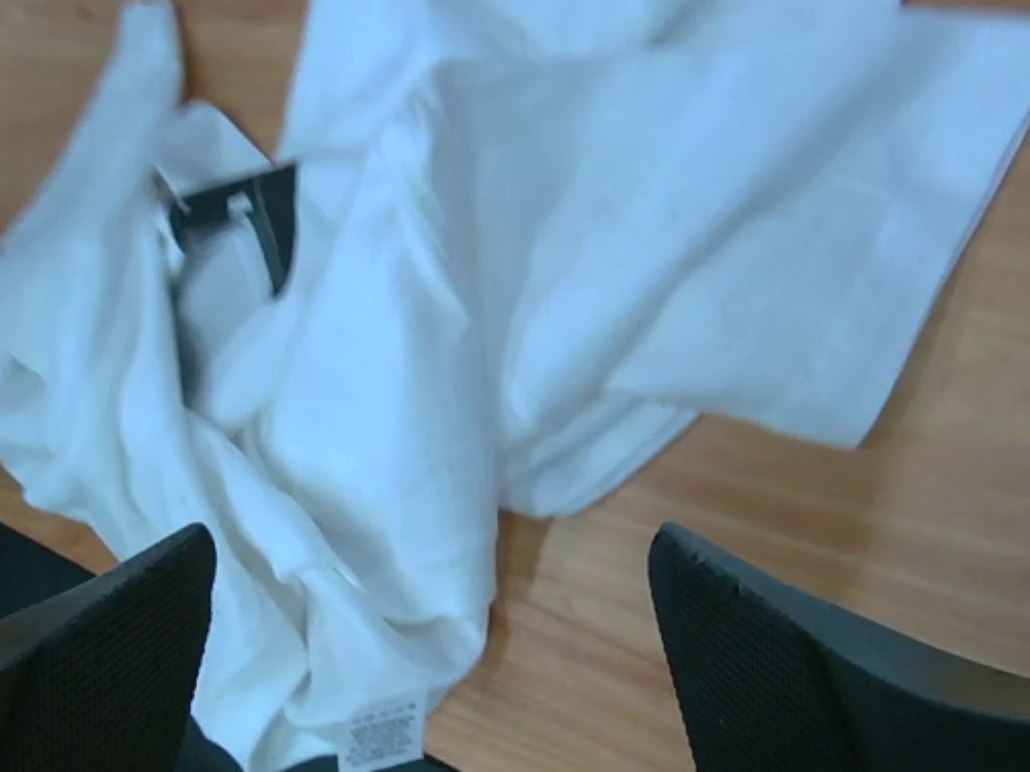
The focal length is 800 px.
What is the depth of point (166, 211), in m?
0.292
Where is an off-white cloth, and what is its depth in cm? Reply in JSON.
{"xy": [641, 193], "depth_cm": 23.1}
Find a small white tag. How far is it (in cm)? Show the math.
Location: (388, 736)
Edges: (341, 750), (425, 723)
Apparent span = sqrt((425 - 341)^2 + (750 - 723)^2) = 88 px
Actual span ≈ 2.8 cm
Depth = focal length * actual span / apparent span = 800 * 2.8 / 88 = 25.5 cm
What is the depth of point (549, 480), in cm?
26.2
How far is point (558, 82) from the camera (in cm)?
24.7
